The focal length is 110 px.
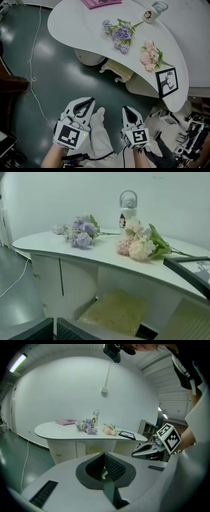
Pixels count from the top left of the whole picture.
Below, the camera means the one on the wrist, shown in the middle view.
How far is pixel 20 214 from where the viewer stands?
1583 millimetres

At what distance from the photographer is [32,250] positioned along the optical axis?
0.323 m

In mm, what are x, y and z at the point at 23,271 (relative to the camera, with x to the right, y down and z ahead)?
(-1463, 269, 1548)

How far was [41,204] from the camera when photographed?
114.7 centimetres

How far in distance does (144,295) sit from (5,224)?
13.694ft

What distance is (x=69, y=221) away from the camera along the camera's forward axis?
3.224 feet

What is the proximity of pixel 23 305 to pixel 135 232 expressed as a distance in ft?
4.130

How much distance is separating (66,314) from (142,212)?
740 millimetres

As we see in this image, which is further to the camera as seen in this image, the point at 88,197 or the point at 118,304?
the point at 88,197

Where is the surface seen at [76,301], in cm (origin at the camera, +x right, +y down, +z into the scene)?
(-13.7, 24.8, 53.5)

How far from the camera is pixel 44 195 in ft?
3.481

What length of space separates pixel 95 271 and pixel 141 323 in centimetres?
63.4

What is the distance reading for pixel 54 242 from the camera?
1.340 ft

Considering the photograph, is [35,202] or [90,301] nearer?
[90,301]

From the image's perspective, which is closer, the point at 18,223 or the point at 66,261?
the point at 66,261

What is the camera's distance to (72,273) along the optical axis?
462 mm

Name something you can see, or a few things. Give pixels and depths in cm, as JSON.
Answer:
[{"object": "stool cushion", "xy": [116, 309], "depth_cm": 54.2}]

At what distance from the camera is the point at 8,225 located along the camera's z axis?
2.266 metres
